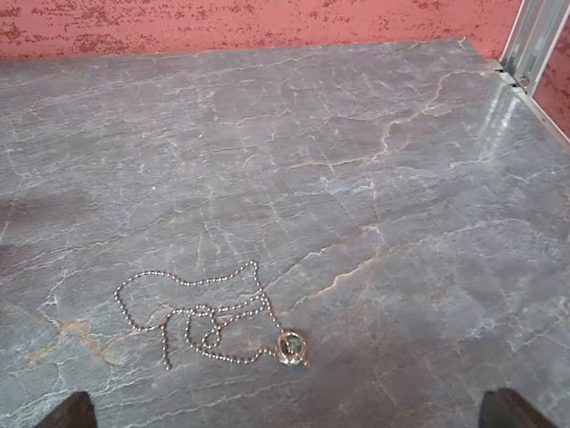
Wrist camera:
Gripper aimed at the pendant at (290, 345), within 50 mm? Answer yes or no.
No.
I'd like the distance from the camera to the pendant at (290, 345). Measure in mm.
Approx. 208 mm.
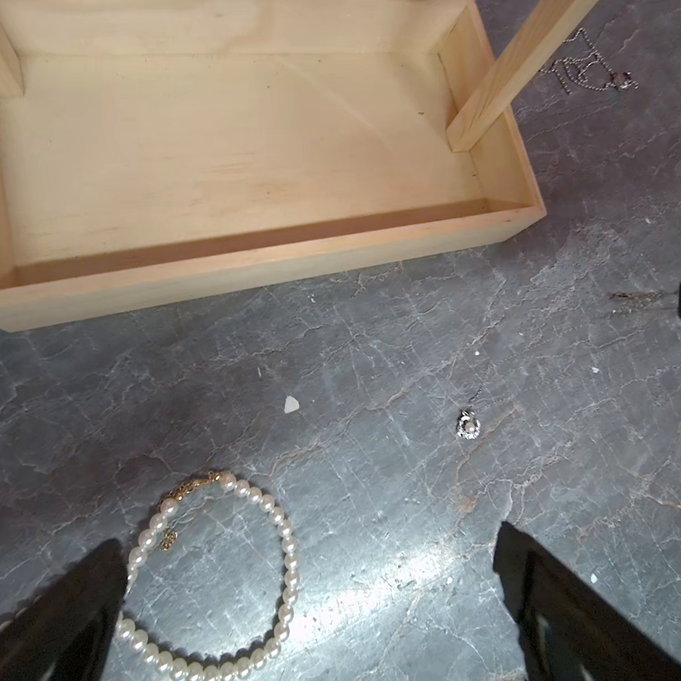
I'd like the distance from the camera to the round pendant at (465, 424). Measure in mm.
Approx. 237 mm.
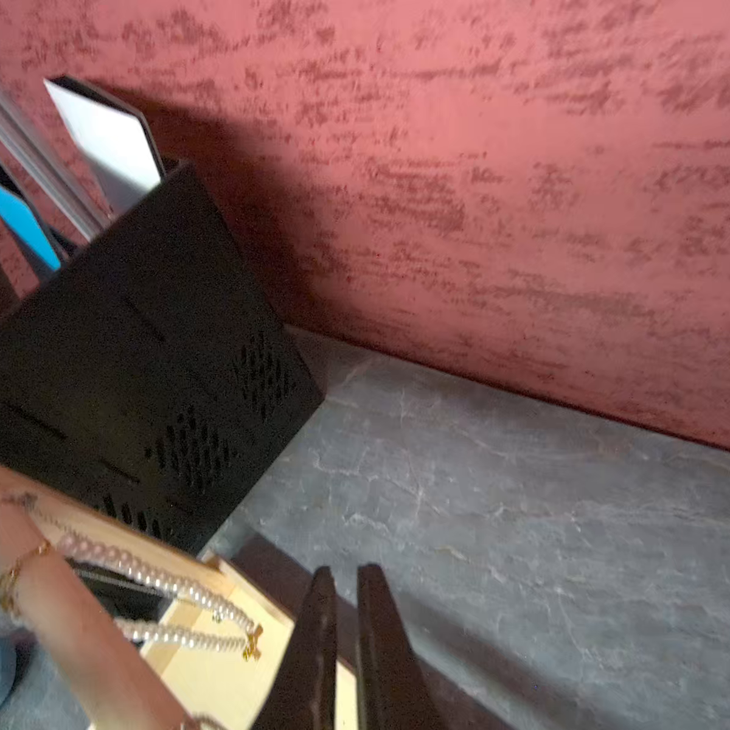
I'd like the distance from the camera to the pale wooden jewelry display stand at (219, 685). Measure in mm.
Approx. 331 mm.
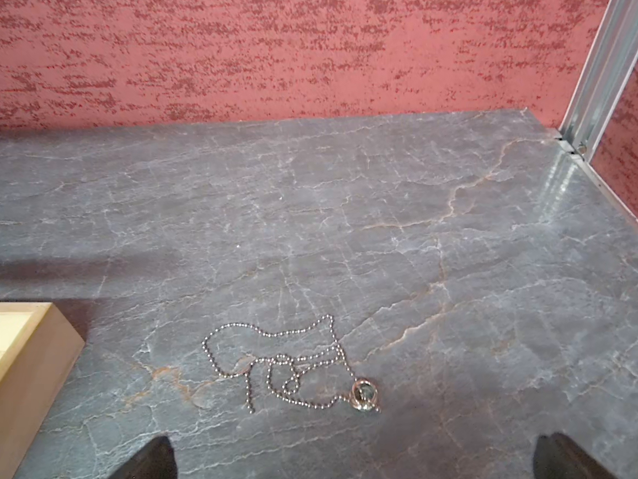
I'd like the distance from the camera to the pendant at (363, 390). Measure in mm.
Approx. 212 mm.
